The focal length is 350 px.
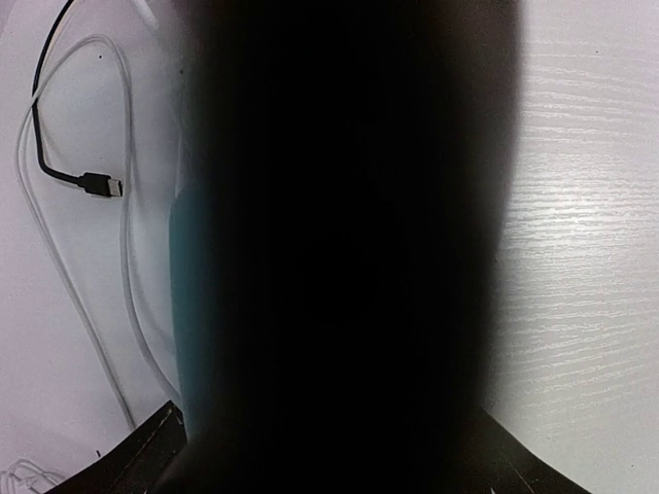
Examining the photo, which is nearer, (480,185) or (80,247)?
(480,185)

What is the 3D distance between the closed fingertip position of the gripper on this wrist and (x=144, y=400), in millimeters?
90

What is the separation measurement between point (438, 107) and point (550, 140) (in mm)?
45

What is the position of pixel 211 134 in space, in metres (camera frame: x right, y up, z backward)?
(-0.042, 0.042, -0.129)

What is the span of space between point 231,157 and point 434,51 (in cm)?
8.7

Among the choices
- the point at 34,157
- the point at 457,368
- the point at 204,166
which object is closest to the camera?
the point at 457,368

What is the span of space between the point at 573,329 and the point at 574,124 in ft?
0.25

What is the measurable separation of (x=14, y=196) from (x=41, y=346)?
0.311 feet

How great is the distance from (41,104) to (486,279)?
0.26m

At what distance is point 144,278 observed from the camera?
0.443ft

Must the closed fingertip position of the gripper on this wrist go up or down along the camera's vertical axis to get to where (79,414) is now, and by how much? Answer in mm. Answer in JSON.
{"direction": "down", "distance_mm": 41}

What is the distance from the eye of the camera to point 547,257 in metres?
0.10

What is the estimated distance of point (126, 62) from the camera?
0.14 m

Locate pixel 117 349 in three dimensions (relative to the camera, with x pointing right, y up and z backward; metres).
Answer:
(-0.092, -0.050, -0.137)

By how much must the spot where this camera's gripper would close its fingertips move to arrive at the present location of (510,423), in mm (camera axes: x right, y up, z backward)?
(70, -14, -10)

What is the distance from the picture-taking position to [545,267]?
0.343ft

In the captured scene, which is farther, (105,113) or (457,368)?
(105,113)

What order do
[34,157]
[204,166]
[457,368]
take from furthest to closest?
[34,157] > [204,166] > [457,368]

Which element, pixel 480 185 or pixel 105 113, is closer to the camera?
pixel 480 185

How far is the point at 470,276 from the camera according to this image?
109 millimetres

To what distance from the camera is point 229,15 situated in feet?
0.43

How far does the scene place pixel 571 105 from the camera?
4.10 inches

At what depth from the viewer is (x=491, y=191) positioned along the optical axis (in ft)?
0.36

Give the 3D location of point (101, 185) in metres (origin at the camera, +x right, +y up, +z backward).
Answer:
(-0.103, 0.026, -0.143)

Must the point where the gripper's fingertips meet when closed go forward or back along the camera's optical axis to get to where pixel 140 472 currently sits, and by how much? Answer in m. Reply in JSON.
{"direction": "back", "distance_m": 0.034}

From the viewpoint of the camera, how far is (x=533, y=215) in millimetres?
106

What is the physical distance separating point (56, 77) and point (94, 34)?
3.7 centimetres
